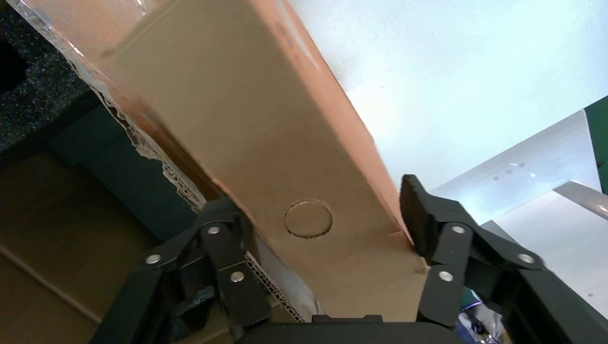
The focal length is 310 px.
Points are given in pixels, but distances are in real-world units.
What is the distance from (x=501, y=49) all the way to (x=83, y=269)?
1.982 feet

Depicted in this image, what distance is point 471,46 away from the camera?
1.166ft

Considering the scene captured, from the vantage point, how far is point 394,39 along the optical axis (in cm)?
34.3

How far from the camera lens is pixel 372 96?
37.0cm

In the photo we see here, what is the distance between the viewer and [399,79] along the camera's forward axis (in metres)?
0.364

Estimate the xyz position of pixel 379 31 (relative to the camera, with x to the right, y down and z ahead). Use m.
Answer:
(0.081, -0.156, 0.337)

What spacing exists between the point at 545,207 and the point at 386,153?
2.803 ft

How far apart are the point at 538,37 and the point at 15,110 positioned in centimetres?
56.1

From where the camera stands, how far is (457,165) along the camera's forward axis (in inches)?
16.84

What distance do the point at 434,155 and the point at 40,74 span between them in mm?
445

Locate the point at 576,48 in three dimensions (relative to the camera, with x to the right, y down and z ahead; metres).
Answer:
(0.325, -0.152, 0.369)

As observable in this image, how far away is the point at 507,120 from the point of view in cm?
40.4

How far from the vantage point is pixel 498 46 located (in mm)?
358

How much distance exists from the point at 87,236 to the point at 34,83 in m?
0.235

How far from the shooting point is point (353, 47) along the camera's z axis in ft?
1.121

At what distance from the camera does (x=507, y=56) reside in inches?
14.36

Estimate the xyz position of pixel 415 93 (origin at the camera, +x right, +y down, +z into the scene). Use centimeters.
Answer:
(13.3, -9.9, 37.4)

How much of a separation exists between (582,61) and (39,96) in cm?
60.1
